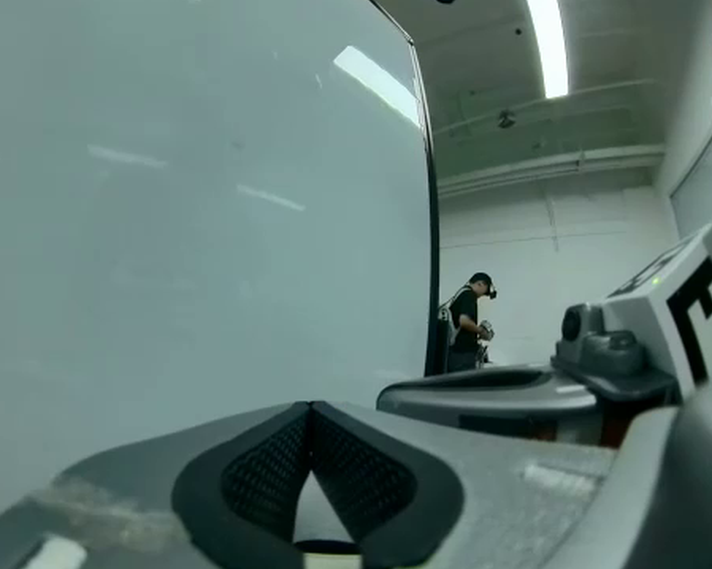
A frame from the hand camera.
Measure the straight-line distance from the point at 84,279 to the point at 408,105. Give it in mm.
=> 407mm
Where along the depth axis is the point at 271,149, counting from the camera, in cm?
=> 15cm
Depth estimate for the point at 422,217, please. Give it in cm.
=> 29cm
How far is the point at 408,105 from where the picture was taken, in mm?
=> 303mm
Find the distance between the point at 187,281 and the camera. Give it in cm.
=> 11cm
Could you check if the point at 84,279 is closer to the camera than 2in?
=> no
